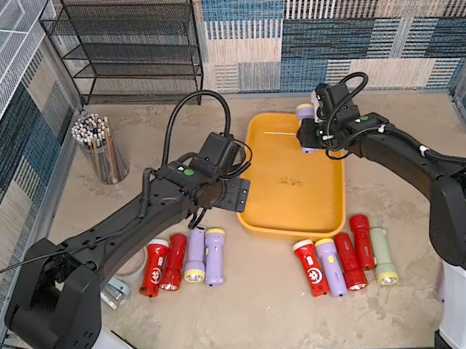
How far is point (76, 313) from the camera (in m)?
0.426
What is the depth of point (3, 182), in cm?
90.1
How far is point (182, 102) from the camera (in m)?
0.713
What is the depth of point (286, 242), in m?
0.919
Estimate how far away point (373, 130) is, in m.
0.687
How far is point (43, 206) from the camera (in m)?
1.052
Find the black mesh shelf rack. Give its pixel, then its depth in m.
(122, 46), 1.114 m
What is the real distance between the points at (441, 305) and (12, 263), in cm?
96.2
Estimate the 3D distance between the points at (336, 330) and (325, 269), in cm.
12.0
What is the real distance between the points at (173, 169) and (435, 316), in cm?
63.3
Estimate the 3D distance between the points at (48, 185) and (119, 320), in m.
0.459
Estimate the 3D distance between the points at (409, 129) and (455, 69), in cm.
25.6
